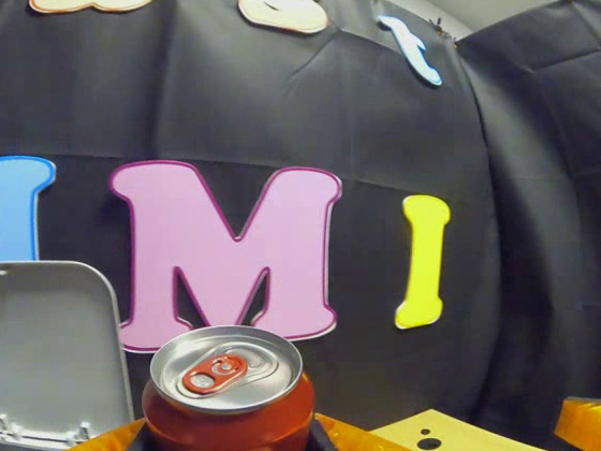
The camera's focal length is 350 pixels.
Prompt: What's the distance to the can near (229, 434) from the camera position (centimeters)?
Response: Roughly 8.4 centimeters.

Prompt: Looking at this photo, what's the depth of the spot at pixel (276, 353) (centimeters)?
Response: Roughly 11.0 centimeters.

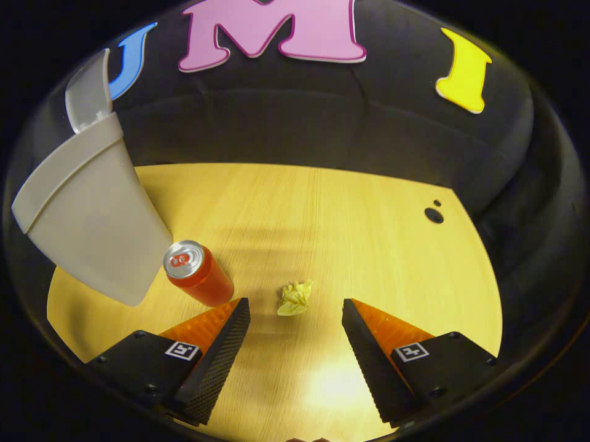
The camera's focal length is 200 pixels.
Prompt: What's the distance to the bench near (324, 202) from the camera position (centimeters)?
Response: Roughly 42.6 centimeters.

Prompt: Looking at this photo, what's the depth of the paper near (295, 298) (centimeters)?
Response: Roughly 25.2 centimeters.

